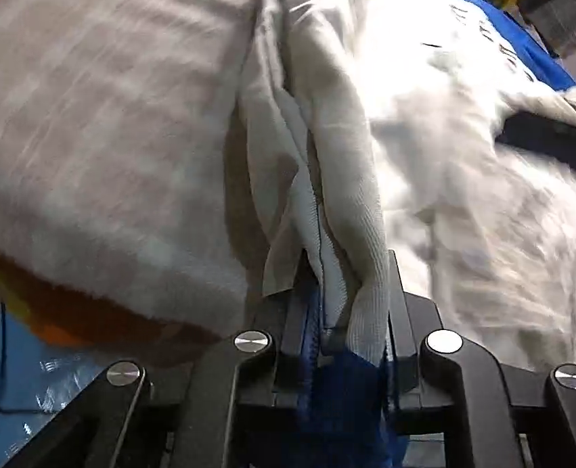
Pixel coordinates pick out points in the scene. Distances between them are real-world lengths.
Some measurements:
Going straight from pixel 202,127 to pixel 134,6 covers 11 cm.
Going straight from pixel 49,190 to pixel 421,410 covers 18 cm.
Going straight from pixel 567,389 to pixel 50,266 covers 21 cm.
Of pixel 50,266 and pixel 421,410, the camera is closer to pixel 421,410.
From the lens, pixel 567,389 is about 6 cm away.
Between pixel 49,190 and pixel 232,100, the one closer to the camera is pixel 49,190.
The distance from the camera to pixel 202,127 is 22 cm.
